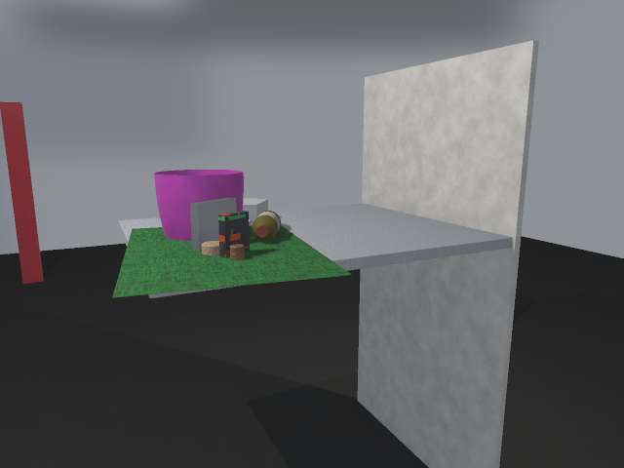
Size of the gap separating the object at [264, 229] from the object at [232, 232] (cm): 6.9
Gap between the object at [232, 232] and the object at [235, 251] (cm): 0.7
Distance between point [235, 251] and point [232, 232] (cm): 5.1
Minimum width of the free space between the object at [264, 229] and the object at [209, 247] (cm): 9.7
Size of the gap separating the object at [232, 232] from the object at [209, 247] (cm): 0.8
